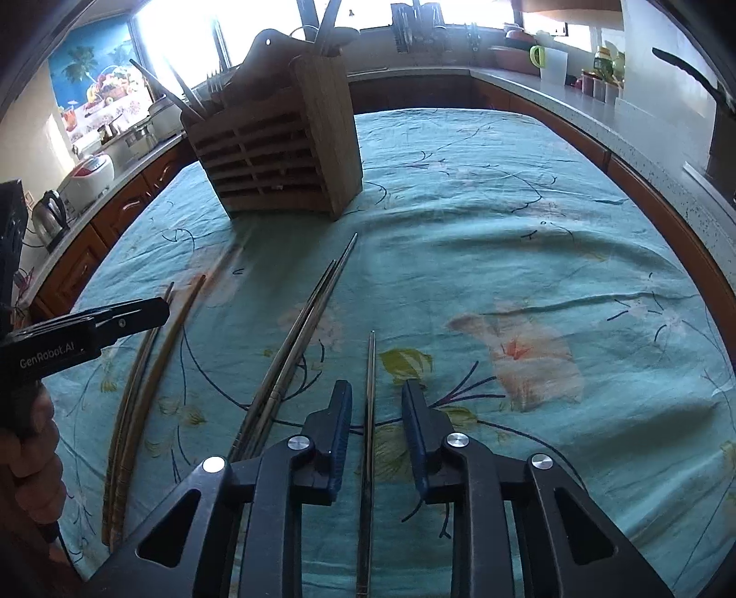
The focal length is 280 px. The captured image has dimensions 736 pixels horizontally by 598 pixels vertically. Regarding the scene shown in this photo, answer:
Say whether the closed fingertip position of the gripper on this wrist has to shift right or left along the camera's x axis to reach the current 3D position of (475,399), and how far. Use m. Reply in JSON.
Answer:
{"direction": "right", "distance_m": 0.045}

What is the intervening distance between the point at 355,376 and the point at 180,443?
0.112 metres

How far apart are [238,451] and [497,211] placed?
9.35 inches

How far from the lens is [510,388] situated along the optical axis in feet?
0.389

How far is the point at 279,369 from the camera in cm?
14.5

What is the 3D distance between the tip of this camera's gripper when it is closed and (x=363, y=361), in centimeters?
1.9

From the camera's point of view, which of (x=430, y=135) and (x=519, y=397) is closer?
(x=519, y=397)

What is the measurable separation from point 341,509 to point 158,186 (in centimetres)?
146.7

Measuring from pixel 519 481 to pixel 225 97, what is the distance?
0.921 feet

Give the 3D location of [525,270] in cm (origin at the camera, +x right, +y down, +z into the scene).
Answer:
(9.5, -2.9, 16.0)

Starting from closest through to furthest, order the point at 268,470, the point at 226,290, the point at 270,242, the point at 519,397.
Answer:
the point at 268,470
the point at 519,397
the point at 226,290
the point at 270,242

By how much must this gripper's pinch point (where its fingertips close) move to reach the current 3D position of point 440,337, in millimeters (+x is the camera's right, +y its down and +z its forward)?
(33, -25, 12)

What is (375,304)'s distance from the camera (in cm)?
16.2

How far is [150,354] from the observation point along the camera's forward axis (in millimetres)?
167

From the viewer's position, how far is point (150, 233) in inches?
12.11

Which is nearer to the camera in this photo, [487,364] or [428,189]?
[487,364]

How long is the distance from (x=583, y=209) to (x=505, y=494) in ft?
0.805

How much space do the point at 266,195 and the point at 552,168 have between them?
306mm

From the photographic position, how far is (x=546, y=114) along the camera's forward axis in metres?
0.382

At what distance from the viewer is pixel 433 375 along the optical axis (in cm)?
13.0

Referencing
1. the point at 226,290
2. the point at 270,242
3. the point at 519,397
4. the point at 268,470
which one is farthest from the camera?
the point at 270,242

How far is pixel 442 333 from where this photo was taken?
143mm

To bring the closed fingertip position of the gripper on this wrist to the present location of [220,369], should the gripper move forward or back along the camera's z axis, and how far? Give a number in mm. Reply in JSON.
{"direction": "forward", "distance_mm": 21}

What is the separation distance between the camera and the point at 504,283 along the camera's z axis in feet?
0.510

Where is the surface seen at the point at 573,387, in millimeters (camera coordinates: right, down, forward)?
(98, 35, 110)

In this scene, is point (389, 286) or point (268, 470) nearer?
point (268, 470)

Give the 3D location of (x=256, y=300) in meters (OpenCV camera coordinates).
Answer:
(-0.079, -0.010, 0.180)
